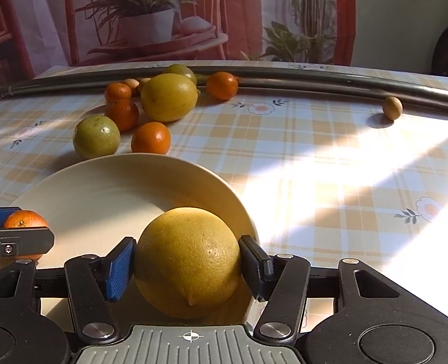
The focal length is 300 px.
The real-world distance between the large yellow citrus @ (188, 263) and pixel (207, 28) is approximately 30.2 inches.
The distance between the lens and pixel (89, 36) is 24.8 inches.
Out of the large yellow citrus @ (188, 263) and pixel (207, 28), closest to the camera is the large yellow citrus @ (188, 263).
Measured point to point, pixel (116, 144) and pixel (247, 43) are 26.7 inches apart.
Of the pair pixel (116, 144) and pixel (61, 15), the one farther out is pixel (61, 15).
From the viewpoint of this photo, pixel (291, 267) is 3.7 inches away.
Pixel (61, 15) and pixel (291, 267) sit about 29.7 inches from each other.
